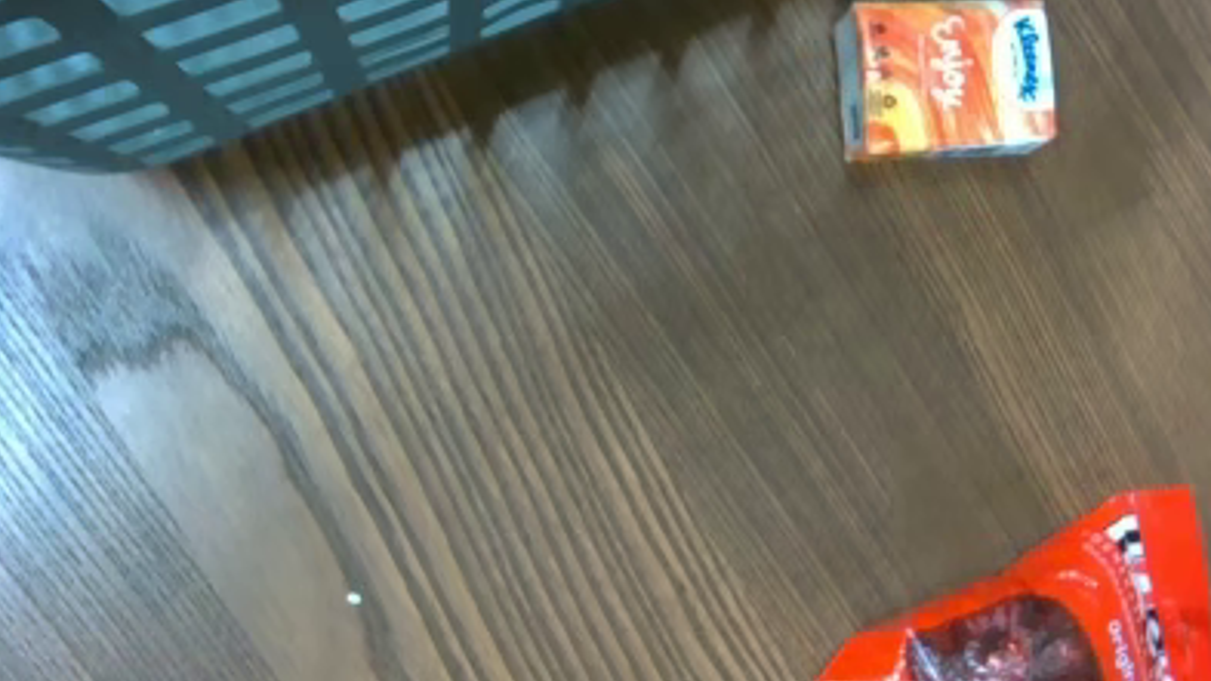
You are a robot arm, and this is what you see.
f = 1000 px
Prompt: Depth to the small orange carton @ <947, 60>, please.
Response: About 0.351 metres.

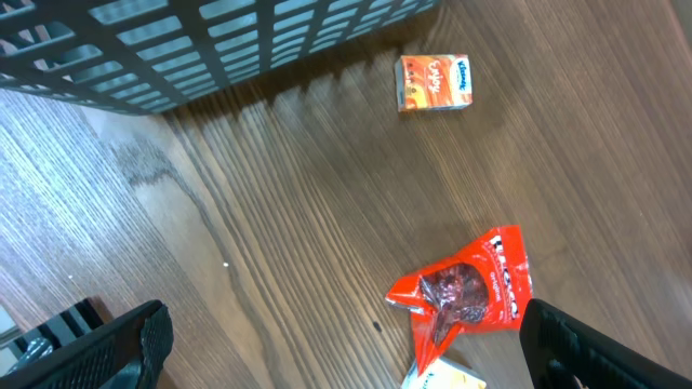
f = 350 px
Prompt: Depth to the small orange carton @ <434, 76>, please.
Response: About 0.351 metres.

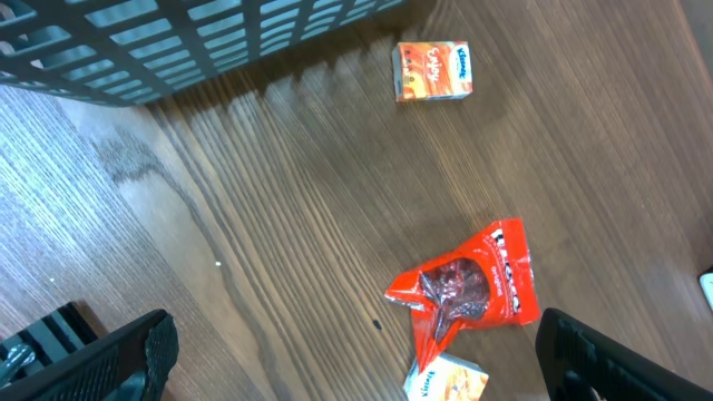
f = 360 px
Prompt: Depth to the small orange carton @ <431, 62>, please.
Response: About 0.346 metres.

